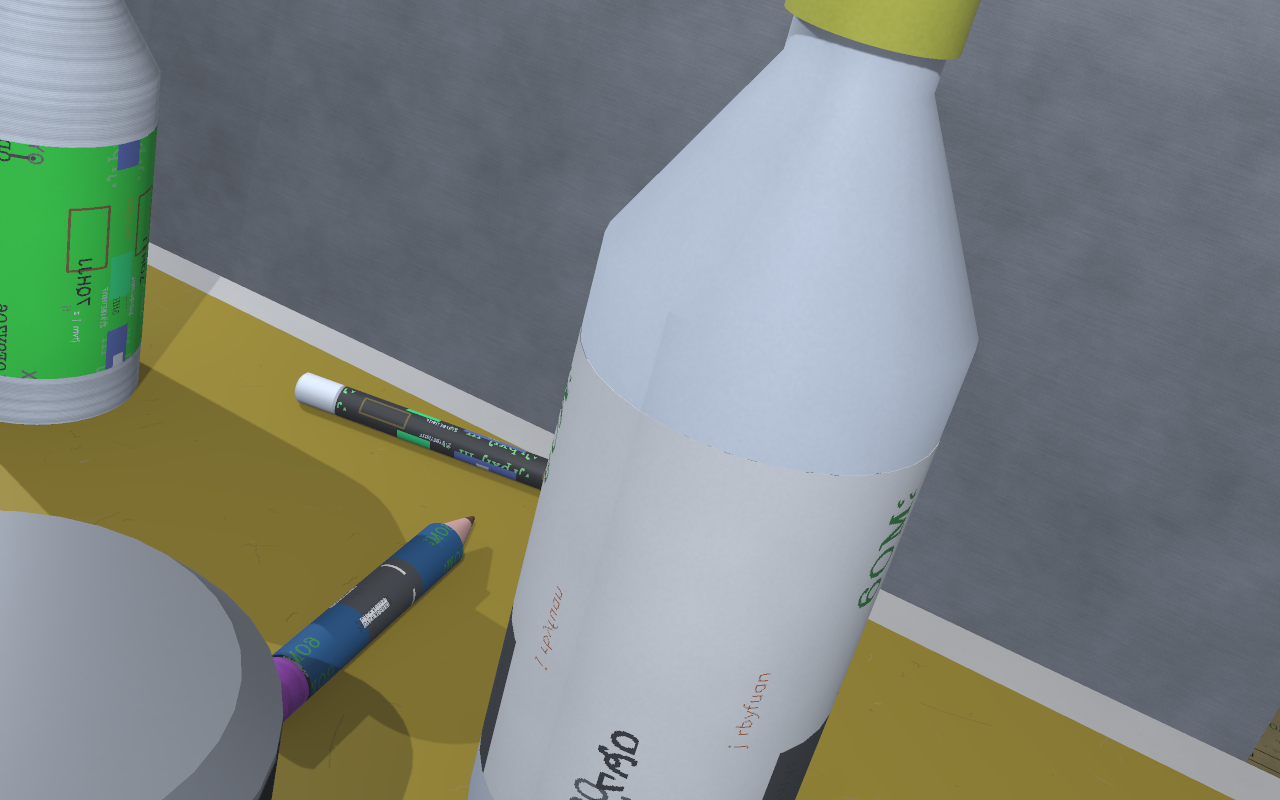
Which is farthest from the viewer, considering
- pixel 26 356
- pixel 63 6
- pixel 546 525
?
pixel 26 356

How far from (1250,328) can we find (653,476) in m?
0.528

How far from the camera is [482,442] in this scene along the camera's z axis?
15.97 inches

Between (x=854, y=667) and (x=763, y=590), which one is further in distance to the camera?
(x=854, y=667)

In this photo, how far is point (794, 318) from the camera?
0.675ft

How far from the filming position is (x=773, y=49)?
0.712 metres

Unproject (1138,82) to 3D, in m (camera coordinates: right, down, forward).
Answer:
(0.241, -0.154, 0.638)

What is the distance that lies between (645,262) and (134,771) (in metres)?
0.130

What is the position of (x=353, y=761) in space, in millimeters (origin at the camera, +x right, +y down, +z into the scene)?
(-63, 80, 292)

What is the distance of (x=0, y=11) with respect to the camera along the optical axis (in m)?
0.327

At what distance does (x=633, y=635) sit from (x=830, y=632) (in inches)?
1.41

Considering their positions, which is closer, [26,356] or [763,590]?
[763,590]

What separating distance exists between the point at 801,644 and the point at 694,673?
0.78 inches

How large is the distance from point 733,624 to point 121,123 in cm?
22.2

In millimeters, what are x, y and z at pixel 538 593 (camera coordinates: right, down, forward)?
(-19, 37, 251)

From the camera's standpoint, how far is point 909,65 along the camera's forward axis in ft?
0.677

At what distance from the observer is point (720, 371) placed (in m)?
0.209

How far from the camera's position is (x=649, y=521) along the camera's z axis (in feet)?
0.738

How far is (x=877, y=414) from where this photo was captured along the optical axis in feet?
0.699

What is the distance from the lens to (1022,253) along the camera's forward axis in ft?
2.263

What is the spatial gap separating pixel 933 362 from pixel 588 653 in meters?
0.082

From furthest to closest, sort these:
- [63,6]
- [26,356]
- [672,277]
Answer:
1. [26,356]
2. [63,6]
3. [672,277]

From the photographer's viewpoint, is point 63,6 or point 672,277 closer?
point 672,277
